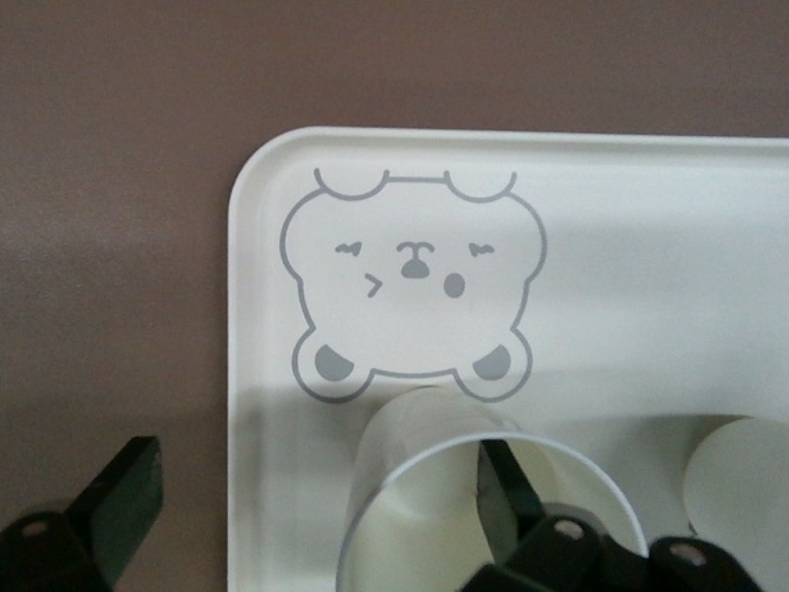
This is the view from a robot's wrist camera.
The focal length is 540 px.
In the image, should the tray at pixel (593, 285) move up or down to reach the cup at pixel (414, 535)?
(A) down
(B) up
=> (A) down
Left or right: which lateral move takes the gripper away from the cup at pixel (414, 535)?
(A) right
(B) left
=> (B) left
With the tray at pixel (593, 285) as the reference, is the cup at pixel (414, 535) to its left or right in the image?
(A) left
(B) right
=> (A) left
